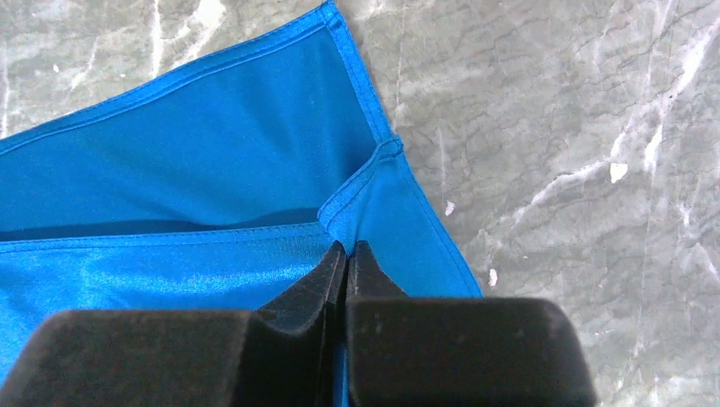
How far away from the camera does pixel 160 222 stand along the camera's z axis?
7.22 inches

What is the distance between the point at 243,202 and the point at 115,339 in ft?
0.502

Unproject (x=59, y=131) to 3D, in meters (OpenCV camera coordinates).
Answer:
(-0.154, -0.035, 0.182)

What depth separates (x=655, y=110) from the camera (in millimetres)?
166

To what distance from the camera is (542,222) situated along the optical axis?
0.172 meters

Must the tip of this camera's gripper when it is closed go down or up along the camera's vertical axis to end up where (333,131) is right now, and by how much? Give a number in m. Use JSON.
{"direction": "up", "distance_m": 0.052}

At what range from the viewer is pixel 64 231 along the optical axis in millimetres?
187

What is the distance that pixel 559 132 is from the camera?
0.169m

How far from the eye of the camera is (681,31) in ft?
0.533

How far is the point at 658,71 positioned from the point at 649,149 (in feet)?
0.115

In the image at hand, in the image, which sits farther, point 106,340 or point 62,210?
point 62,210

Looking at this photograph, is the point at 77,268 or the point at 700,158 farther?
the point at 77,268

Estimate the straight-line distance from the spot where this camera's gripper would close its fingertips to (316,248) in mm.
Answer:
35

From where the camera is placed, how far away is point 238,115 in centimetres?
17.6

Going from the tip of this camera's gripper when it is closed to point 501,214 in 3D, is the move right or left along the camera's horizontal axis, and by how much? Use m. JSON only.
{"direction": "right", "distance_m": 0.069}

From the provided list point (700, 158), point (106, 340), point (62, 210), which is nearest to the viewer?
point (106, 340)

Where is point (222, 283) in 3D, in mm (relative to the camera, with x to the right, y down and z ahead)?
(-71, 41, 182)

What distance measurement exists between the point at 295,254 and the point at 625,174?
6.26 inches

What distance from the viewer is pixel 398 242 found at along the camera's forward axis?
0.565 ft

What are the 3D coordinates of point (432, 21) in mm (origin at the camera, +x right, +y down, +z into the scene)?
(30, -83, 169)

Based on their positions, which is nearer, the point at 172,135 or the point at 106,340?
the point at 106,340

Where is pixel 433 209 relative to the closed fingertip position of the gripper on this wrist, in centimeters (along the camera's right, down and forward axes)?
(3.7, -1.5, 2.5)

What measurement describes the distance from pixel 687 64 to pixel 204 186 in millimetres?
230

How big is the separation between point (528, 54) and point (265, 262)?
0.517 ft

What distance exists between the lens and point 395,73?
0.563 feet

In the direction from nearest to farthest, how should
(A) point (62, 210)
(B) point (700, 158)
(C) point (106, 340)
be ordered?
(C) point (106, 340) → (B) point (700, 158) → (A) point (62, 210)

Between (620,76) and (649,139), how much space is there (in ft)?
0.104
